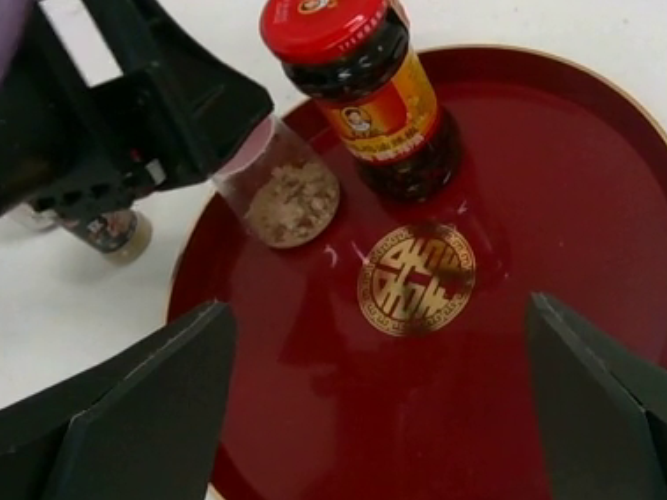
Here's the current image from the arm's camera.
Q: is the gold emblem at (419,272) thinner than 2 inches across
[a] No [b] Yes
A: [a] No
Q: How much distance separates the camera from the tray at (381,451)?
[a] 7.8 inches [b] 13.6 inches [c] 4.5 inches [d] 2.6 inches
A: [b] 13.6 inches
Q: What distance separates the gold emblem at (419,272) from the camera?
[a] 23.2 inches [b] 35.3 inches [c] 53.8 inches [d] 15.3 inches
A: [d] 15.3 inches
